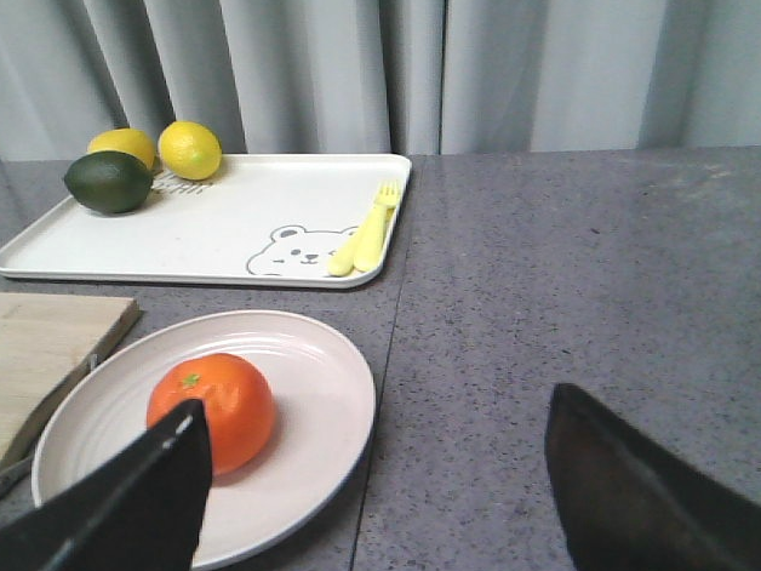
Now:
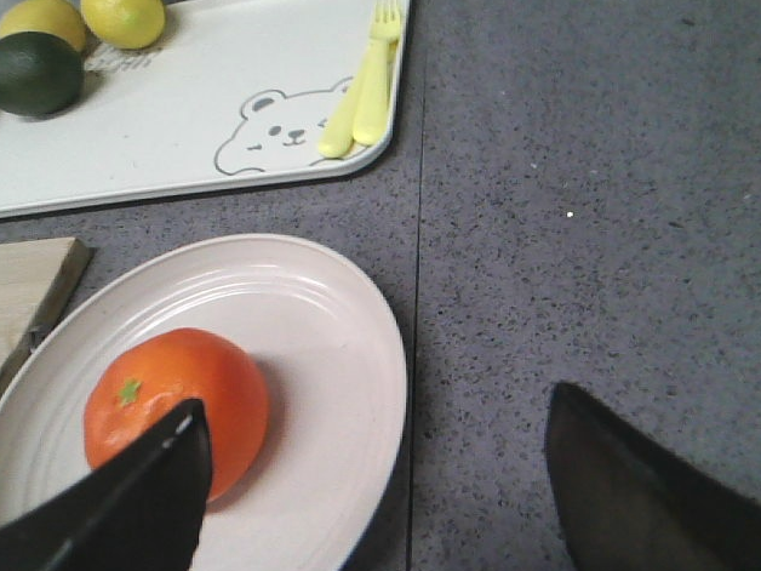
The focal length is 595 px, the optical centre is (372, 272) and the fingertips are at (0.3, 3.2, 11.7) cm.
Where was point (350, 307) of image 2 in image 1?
[339, 368]
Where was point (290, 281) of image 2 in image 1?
[295, 348]
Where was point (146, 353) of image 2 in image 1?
[203, 360]
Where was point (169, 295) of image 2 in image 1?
[204, 345]
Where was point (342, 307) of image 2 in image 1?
[332, 369]
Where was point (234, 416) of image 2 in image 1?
[253, 416]
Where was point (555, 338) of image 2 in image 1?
[477, 409]
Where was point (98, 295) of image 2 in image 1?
[151, 336]
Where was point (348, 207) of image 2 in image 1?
[343, 310]
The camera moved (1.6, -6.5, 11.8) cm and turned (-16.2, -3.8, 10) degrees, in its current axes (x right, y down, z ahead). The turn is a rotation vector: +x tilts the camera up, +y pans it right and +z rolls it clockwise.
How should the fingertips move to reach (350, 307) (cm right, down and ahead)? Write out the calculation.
In image 1: (339, 368)
Lens distortion: small
Corrected for the turn = (339, 368) rotated by (16.2, 3.8, -10) degrees = (381, 200)
Shift in y = 200 - 307 = -107 px
Pixels from centre = 200 - 272 = -72 px
Depth = (focal length * move down - pixels from centre * move ahead) / shift = (595 * (-6.5) - (-72) * 11.8) / (-107) = (-3867.5 - (-849.6)) / (-107) = -3017.9 / (-107) = 28.2 cm
Right of the camera = (x - centre x) * depth / focal length = (350 - 372) * 28.2 / 595 = -1.0 cm
Down from the camera = (y - centre y) * depth / focal length = (307 - 272) * 28.2 / 595 = 1.7 cm
Offset = (right, down, depth) - fingertips = (-1.0, 1.7, 28.2) - (0.3, 3.2, 11.7) = (-1.3, -1.5, 16.5) cm
Between the fingers? no
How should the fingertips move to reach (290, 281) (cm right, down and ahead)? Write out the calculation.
In image 1: (295, 348)
Lens distortion: small
Corrected for the turn = (295, 348) rotated by (16.2, 3.8, -10) degrees = (334, 188)
Shift in y = 188 - 281 = -93 px
Pixels from centre = 188 - 272 = -84 px
Depth = (focal length * move down - pixels from centre * move ahead) / shift = (595 * (-6.5) - (-84) * 11.8) / (-93) = (-3867.5 - (-991.2)) / (-93) = -2876.3 / (-93) = 30.9 cm
Right of the camera = (x - centre x) * depth / focal length = (290 - 372) * 30.9 / 595 = -4.3 cm
Down from the camera = (y - centre y) * depth / focal length = (281 - 272) * 30.9 / 595 = 0.5 cm
Offset = (right, down, depth) - fingertips = (-4.3, 0.5, 30.9) - (0.3, 3.2, 11.7) = (-4.6, -2.7, 19.2) cm
Between the fingers? no
